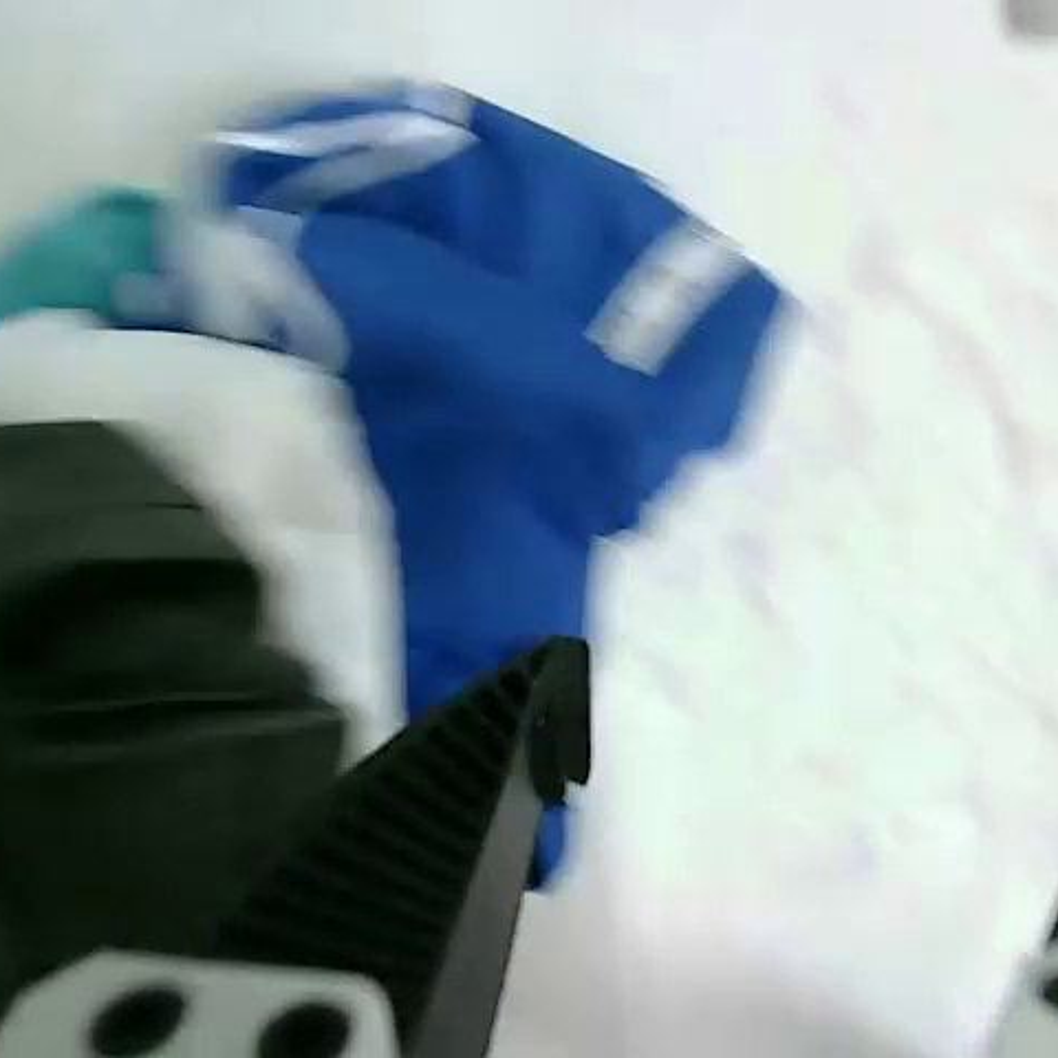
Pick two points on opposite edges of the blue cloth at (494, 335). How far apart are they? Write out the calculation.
True size ≈ 10.5 cm
Edges: (352, 98), (613, 532)
Size in pixels = √((613 - 352)² + (532 - 98)²) = 506 px
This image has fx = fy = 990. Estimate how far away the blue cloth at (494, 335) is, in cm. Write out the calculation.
Depth = focal length × true size / size in pixels = 990 × 10.5 / 506 = 20.5 cm
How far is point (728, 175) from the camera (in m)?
0.23
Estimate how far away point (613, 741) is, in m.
0.26
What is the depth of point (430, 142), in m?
0.20
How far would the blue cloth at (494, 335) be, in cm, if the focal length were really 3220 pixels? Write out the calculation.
Depth = focal length × true size / size in pixels = 3220 × 10.5 / 506 = 66.8 cm
